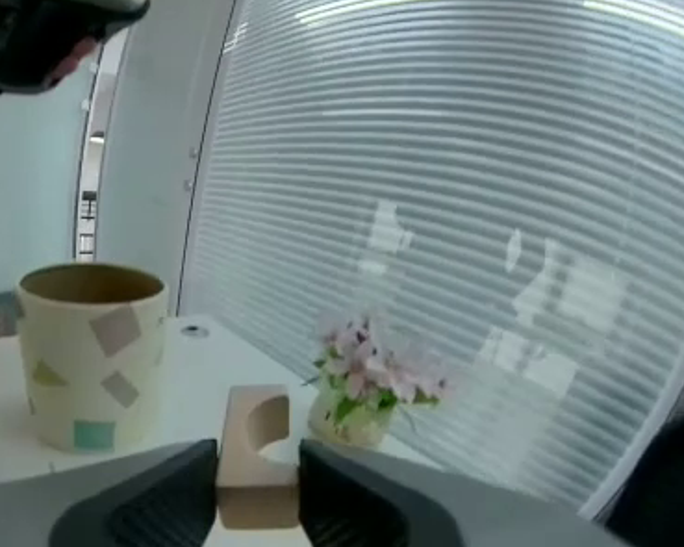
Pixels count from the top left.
Work out how far the surface at (x=427, y=486) is from the surface at (x=488, y=470). Report lengths in cm. Roughly is fine. Format: JSON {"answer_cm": 45}
Depth estimate for the surface at (x=39, y=201), please. Report lengths in cm. Roughly is fine. Format: JSON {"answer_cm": 137}
Is the surface at (x=427, y=486) at a shallower depth than the surface at (x=286, y=115)? Format: JSON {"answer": true}
Order the surface at (x=184, y=342) and the surface at (x=488, y=470) by distance to the camera: which is closest? Format: JSON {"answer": "surface at (x=488, y=470)"}
